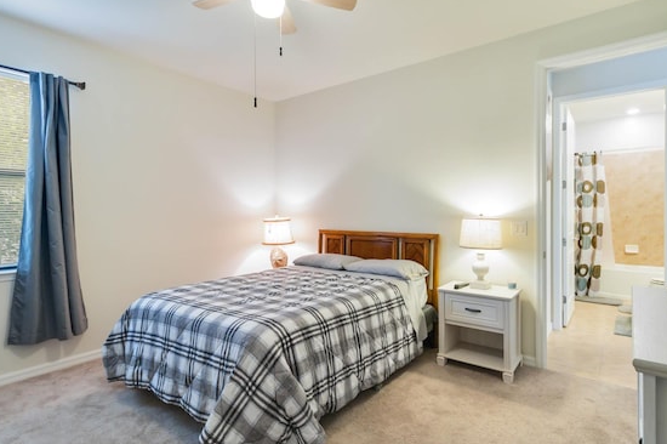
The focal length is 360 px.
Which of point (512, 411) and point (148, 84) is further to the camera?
point (148, 84)

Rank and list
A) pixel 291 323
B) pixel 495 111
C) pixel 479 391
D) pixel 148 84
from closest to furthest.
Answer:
pixel 291 323 → pixel 479 391 → pixel 495 111 → pixel 148 84

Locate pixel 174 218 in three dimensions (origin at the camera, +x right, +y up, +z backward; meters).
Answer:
(-1.61, 0.03, -3.79)

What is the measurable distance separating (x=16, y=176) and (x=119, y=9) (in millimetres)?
1478

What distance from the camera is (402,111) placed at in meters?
3.60

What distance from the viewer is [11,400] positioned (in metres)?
2.53

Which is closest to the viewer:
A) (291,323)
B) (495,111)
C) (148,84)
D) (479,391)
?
(291,323)

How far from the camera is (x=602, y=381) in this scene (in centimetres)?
253

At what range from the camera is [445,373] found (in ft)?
9.05

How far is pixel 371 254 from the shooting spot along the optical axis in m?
3.79

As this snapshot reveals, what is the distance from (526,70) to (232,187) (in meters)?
3.21

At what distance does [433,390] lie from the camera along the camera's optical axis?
2496 mm

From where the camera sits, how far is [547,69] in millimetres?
2820

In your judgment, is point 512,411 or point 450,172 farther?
point 450,172

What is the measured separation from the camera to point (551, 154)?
135 inches

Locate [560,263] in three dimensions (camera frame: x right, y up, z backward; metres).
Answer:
(2.45, -0.45, -3.77)

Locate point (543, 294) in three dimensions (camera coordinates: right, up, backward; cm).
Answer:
(170, -58, -283)

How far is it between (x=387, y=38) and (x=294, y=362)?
2.55 m

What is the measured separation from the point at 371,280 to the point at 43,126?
2.78 m

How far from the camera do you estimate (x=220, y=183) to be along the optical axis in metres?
4.20

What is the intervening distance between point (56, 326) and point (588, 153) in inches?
258

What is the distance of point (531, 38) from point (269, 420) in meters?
3.22
